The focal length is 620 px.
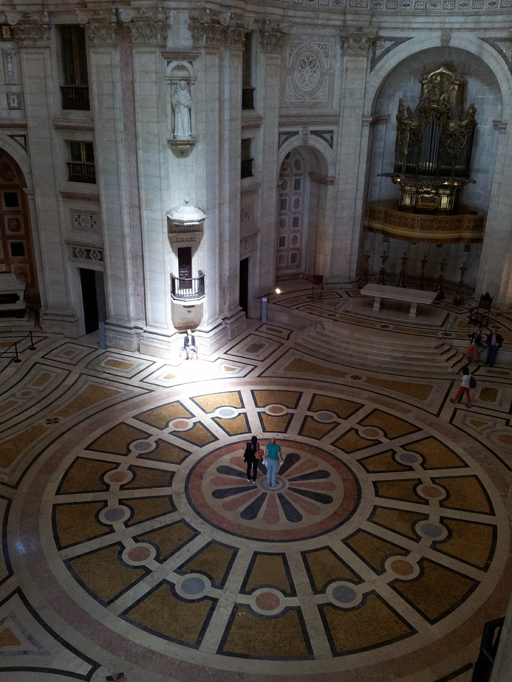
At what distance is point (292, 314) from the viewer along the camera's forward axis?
22516mm

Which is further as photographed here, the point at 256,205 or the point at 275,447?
the point at 256,205

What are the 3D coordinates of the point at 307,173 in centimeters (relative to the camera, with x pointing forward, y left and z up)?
(2489, -206, 671)

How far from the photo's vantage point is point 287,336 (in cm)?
2181

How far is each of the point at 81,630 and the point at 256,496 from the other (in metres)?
4.59

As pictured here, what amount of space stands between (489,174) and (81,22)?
15145 mm

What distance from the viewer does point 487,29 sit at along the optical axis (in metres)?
21.0

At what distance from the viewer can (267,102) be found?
2123 cm

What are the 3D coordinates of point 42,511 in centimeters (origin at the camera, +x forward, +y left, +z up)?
(1272, 438, -348)

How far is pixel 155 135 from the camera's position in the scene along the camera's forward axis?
696 inches

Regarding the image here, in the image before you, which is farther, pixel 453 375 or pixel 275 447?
pixel 453 375

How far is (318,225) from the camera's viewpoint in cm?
2485

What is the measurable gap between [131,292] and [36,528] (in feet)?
29.8

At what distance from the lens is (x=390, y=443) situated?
15425 millimetres

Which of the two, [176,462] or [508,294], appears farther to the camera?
[508,294]

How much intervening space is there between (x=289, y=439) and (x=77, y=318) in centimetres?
955

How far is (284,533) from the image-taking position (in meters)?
12.3

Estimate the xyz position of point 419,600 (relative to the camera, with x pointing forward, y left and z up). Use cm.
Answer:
(1068, -282, -448)

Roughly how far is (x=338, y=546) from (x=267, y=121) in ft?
49.3

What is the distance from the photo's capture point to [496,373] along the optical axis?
19.1 m

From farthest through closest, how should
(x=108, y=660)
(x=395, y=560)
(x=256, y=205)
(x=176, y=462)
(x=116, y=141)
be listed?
(x=256, y=205), (x=116, y=141), (x=176, y=462), (x=395, y=560), (x=108, y=660)

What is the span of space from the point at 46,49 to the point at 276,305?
36.6 feet

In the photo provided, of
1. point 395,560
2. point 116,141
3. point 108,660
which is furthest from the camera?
point 116,141
